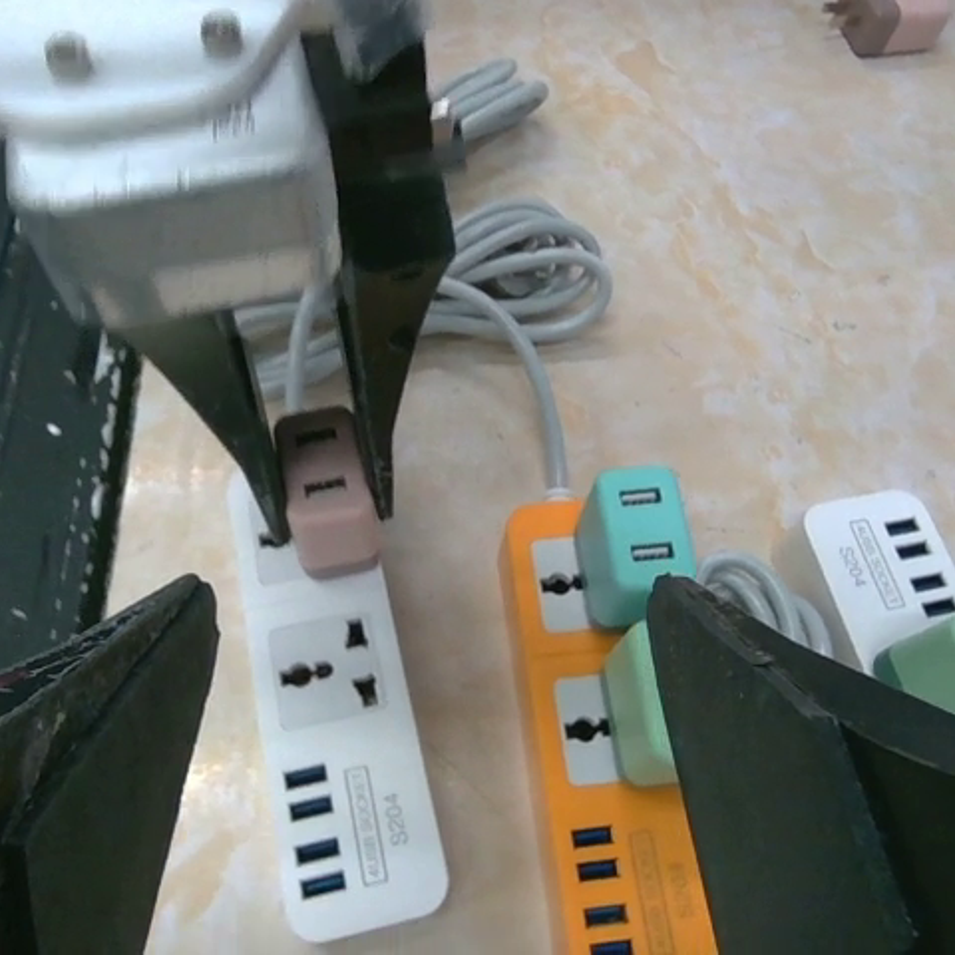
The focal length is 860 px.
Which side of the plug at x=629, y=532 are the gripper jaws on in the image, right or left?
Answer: left
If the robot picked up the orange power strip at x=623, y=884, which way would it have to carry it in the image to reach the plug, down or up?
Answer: up
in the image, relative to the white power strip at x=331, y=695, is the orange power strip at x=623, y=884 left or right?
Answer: right
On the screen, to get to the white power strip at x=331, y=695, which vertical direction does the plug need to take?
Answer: down
